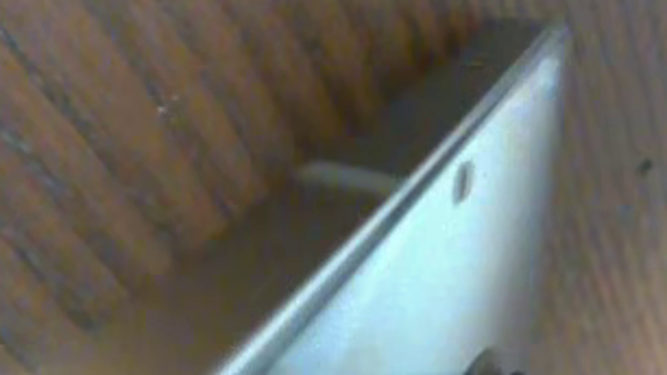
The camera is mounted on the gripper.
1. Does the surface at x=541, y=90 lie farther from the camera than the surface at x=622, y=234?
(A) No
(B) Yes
A
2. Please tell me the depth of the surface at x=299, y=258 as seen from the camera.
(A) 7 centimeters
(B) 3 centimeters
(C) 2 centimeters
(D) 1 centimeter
A
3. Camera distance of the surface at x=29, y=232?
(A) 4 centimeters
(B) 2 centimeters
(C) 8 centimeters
C
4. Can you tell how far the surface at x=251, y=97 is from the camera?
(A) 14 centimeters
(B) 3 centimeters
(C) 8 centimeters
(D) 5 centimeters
C
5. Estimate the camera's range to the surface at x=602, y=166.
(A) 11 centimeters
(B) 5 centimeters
A
